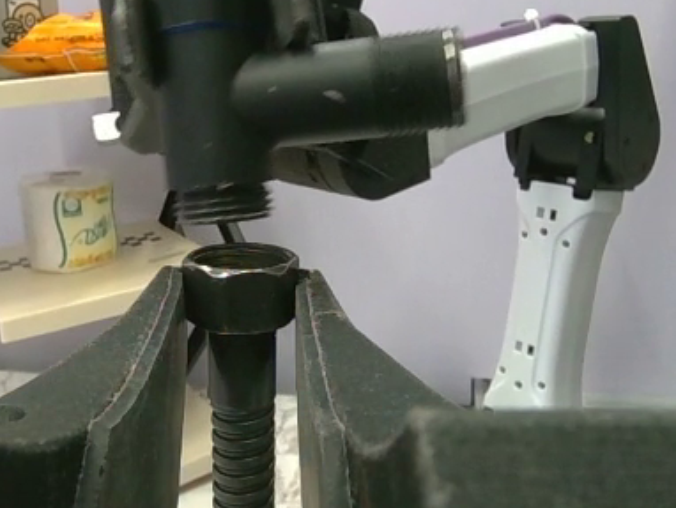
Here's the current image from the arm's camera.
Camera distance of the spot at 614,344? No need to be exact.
Approx. 87 cm
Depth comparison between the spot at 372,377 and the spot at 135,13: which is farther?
The spot at 135,13
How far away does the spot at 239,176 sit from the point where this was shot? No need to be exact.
Approx. 14 cm
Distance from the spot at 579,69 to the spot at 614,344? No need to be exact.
Approx. 50 cm
